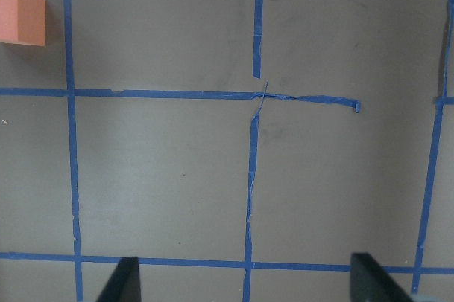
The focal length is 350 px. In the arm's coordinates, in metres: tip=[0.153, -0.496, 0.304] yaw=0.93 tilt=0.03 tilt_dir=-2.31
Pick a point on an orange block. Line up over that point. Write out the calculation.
Orange block: at (10, 13)
Going straight down, the gripper lands at: (233, 159)
Gap right in the picture ≈ -0.247 m
Gap up in the picture ≈ 0.179 m
Picture right, in the arm's axes = (cos(yaw), sin(yaw)) = (cos(0.93), sin(0.93)) = (0.598, 0.802)
Picture up, in the arm's axes = (-sin(yaw), cos(yaw)) = (-0.802, 0.598)
Move = gap right × picture right + gap up × picture up = -0.247 × (0.598, 0.802) + 0.179 × (-0.802, 0.598) = (-0.291, -0.091) m
Target = tip + move = (0.153, -0.496) + (-0.291, -0.091) = (-0.138, -0.587) m
Length of the move = √((-0.291)² + (-0.091)²) = 0.305 m
Already lined up (within 0.02 m)? 0.305 ≥ 0.02, so no
